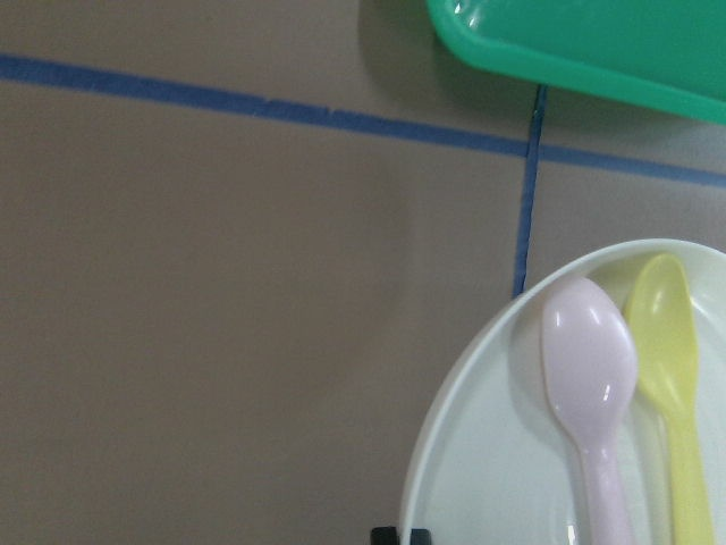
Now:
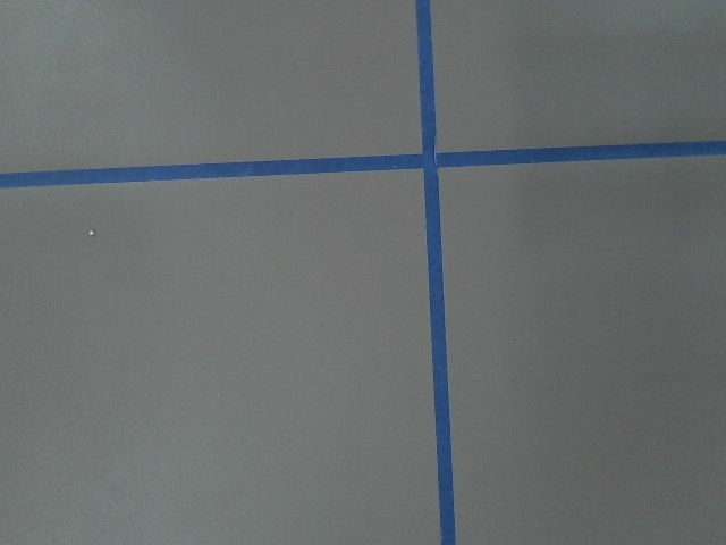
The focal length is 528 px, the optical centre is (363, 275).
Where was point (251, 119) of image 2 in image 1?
out of view
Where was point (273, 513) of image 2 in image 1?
out of view
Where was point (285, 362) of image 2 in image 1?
out of view
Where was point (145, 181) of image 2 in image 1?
out of view
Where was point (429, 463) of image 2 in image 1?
out of view
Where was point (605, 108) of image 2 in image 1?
out of view
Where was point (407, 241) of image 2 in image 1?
out of view
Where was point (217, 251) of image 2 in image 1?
out of view
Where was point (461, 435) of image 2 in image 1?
out of view
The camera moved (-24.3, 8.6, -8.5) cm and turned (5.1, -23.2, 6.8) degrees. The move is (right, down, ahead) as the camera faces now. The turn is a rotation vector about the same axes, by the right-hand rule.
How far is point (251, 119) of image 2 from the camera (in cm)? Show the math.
In image 1: out of view, so can't triangulate
Estimated depth ≈ 35.9 cm
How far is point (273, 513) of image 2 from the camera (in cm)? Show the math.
In image 1: out of view, so can't triangulate
Estimated depth ≈ 35.7 cm
